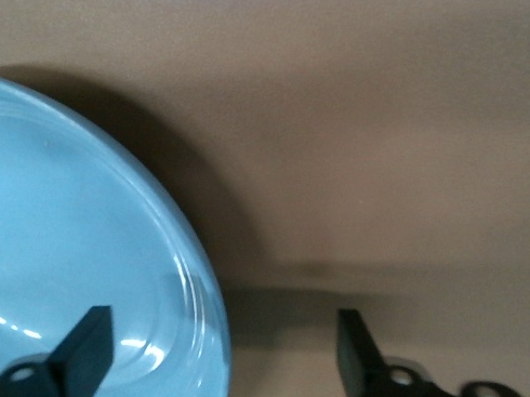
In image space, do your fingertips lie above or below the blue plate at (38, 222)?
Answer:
In the picture, the fingertips are below the blue plate at (38, 222).
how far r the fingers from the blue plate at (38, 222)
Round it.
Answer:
The blue plate at (38, 222) is 4 inches away.
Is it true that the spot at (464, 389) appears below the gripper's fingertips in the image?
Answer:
Yes.
